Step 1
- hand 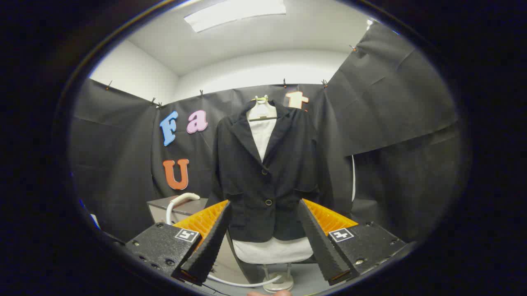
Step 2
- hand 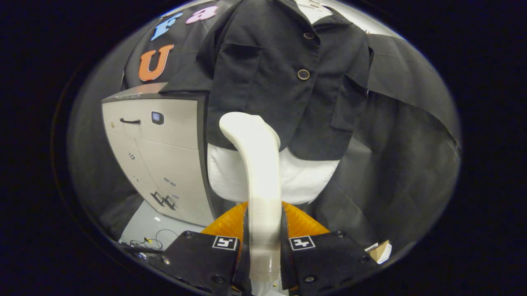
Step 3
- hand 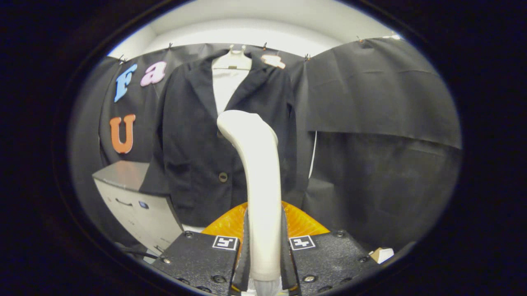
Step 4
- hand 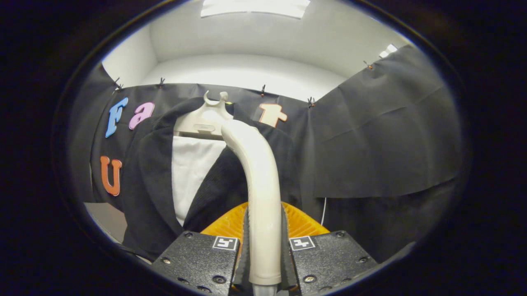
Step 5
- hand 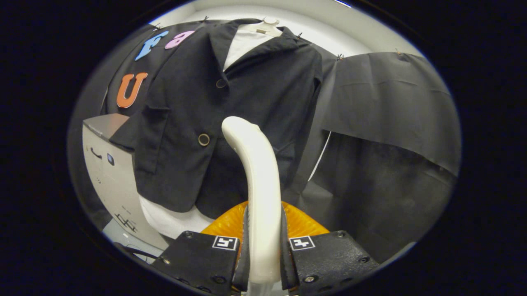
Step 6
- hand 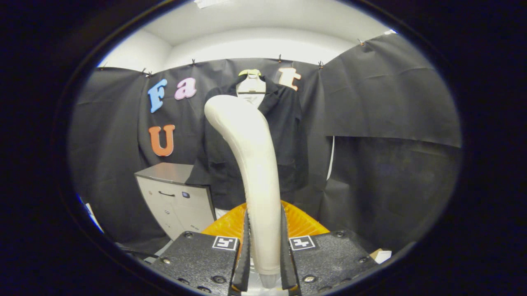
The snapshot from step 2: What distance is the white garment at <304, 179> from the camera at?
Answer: Close to 33.5 cm.
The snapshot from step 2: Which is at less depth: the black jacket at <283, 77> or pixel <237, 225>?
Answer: The nearer one is pixel <237, 225>.
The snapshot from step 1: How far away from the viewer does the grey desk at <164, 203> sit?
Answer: Maybe 48.9 cm.
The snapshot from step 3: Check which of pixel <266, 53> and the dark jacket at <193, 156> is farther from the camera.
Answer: Pixel <266, 53> is the farther one.
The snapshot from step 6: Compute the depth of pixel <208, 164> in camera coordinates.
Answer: Depth: 48.9 cm.
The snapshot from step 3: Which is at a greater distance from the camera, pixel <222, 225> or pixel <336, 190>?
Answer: Pixel <336, 190> lies farther out.
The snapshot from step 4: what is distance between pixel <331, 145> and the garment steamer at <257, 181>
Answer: 66.3 cm
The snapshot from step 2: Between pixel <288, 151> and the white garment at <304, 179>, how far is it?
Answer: Close to 10.9 cm.
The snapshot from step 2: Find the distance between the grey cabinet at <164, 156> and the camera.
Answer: I'd say 29.9 cm.
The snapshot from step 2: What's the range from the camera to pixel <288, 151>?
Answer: Roughly 29.5 cm from the viewpoint.
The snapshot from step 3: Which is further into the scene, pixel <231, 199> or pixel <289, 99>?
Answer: Looks like pixel <289, 99>.
